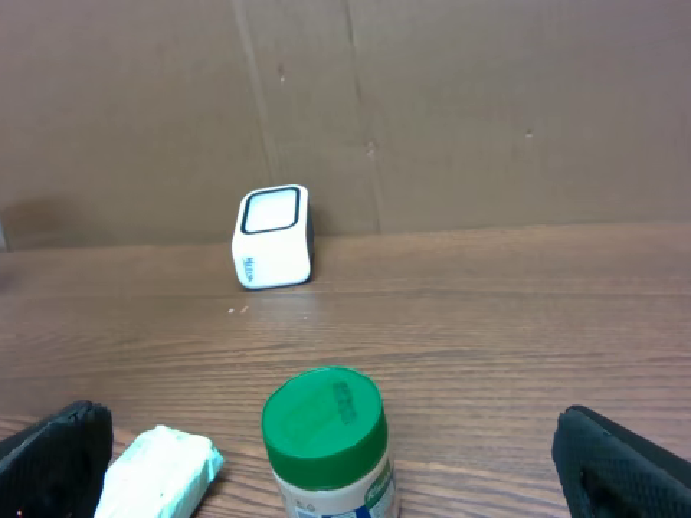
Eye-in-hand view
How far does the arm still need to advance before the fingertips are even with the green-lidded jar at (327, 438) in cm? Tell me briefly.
The green-lidded jar at (327, 438): 9.9 cm.
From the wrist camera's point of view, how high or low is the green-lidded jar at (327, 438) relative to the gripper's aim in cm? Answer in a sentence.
Shift 10.4 cm down to line up.
